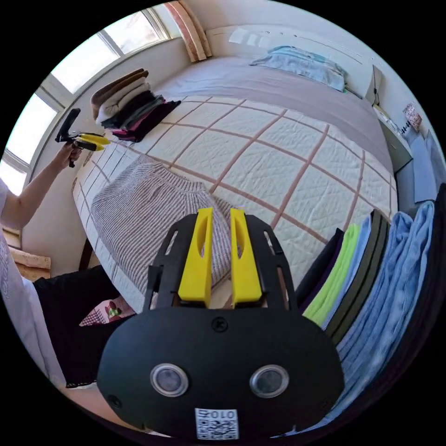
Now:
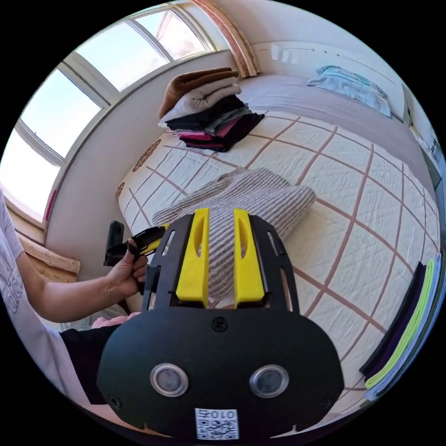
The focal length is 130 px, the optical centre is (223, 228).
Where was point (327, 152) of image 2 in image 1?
[216, 125]
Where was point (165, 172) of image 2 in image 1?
[101, 164]
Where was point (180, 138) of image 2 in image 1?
[113, 133]
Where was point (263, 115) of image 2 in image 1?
[179, 102]
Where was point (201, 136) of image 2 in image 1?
[121, 132]
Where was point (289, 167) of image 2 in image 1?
[175, 147]
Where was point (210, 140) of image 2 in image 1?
[126, 134]
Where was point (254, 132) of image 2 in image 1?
[165, 119]
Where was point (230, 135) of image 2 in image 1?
[141, 127]
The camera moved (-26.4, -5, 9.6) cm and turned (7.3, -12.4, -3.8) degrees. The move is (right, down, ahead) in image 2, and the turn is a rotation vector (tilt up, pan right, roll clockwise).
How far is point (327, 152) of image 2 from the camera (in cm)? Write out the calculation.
In image 1: (216, 125)
Lens distortion: too large to triangulate
Depth by eye ≈ 30.8 cm
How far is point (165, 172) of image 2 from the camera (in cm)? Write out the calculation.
In image 1: (101, 164)
Lens distortion: too large to triangulate
Depth by eye ≈ 60.1 cm
